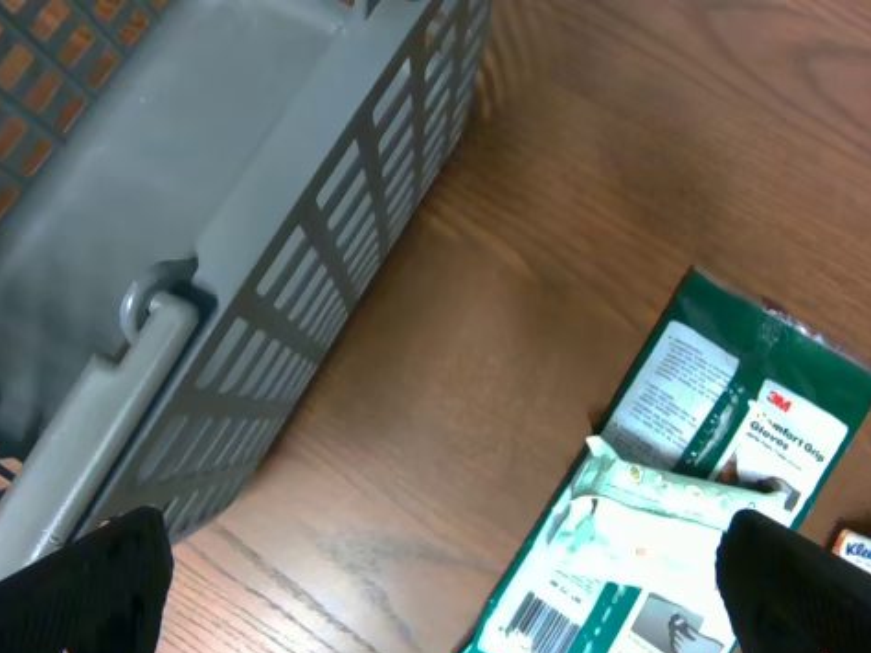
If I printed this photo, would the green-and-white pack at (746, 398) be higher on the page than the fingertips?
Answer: Yes.
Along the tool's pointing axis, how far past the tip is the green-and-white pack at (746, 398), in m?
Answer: 0.252 m.
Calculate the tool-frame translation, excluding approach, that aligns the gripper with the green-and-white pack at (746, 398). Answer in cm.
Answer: 19.7 cm to the right and 13.2 cm down.
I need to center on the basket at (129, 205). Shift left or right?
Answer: Left.
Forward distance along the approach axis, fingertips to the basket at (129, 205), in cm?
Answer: 33.2 cm.
